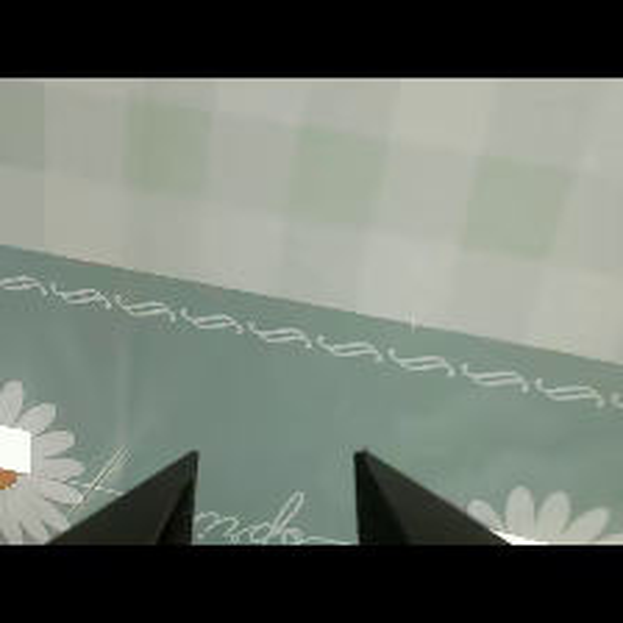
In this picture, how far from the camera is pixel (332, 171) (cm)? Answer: About 29 centimeters from the camera.
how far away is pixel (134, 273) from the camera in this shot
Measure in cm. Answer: I'd estimate 32 centimeters.
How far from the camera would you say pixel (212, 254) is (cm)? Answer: Estimated at 31 centimeters.
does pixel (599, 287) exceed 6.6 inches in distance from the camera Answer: Yes.
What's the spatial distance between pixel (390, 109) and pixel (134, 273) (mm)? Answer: Roughly 144 millimeters.
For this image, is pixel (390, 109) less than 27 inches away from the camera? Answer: Yes.
